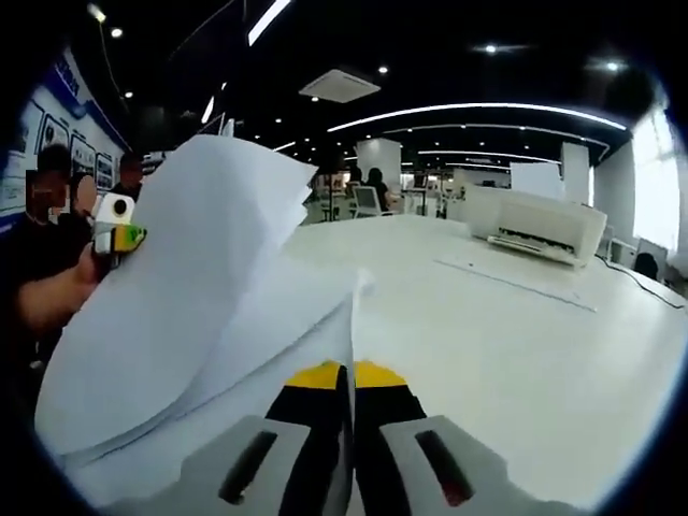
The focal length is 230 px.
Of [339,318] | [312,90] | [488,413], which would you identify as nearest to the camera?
[488,413]

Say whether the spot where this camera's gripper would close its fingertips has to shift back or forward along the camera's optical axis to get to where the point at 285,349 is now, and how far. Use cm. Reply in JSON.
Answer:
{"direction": "forward", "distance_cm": 3.1}

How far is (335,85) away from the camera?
2.573 m

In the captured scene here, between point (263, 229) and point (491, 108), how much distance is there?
5.020m

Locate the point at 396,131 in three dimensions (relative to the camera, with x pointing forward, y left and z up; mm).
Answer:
(4762, -1253, 3164)

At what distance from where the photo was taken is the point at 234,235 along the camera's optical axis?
4.67 inches

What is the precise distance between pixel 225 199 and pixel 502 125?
226.18 inches

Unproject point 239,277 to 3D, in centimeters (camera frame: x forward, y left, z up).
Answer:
(11.5, 5.8, -0.9)

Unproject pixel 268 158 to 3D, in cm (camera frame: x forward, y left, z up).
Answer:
(13.3, 5.0, 6.8)

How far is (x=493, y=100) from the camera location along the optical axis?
94.59 inches

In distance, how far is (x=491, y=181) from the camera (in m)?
4.628

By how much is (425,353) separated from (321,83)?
356.0 cm

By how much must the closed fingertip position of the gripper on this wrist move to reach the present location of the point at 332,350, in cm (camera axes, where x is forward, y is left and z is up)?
(2.9, 2.0, -1.0)

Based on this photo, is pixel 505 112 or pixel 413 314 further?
pixel 505 112

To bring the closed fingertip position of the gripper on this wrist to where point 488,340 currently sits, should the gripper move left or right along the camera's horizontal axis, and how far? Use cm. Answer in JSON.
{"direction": "right", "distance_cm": 11.5}

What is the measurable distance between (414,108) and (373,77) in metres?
1.356

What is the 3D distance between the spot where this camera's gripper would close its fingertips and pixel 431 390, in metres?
0.052

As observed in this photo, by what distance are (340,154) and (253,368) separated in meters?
5.603

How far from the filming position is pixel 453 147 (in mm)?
4700

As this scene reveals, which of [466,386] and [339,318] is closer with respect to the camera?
[466,386]

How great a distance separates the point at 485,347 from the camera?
15.2 cm

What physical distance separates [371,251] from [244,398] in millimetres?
355

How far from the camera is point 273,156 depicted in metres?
0.134

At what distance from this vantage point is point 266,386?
4.90 inches

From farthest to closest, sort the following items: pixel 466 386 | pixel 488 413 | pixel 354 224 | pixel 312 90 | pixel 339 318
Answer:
pixel 312 90 → pixel 354 224 → pixel 339 318 → pixel 466 386 → pixel 488 413

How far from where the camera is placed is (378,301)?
239mm

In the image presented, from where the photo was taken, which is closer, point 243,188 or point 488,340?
point 243,188
